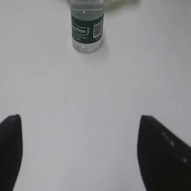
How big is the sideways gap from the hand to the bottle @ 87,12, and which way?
Around 1.8 centimeters to the right.
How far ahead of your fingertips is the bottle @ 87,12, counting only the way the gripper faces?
It's 32.1 centimeters.
